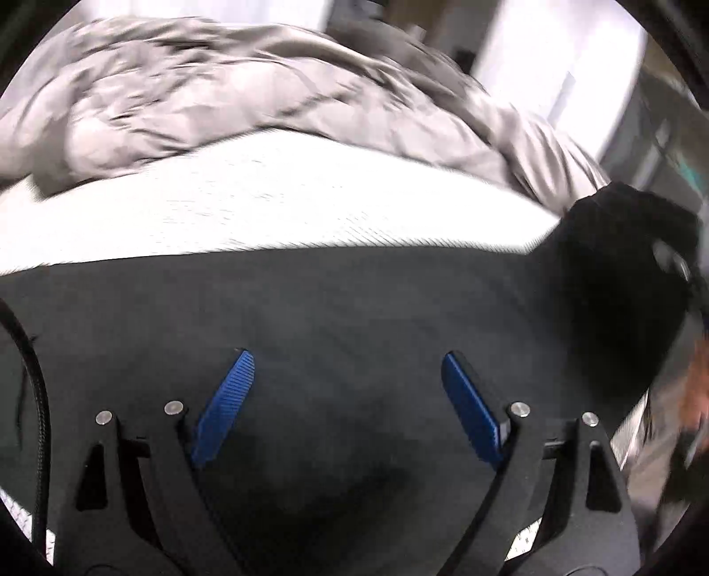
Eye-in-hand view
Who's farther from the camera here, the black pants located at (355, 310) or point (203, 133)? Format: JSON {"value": "point (203, 133)"}
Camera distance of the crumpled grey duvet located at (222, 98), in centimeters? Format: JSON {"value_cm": 35.7}
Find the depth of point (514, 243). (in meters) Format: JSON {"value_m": 0.380}
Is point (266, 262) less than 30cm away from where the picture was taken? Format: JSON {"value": true}
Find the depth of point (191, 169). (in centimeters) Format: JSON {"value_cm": 31.9}
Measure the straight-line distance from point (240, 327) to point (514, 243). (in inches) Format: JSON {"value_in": 16.2}
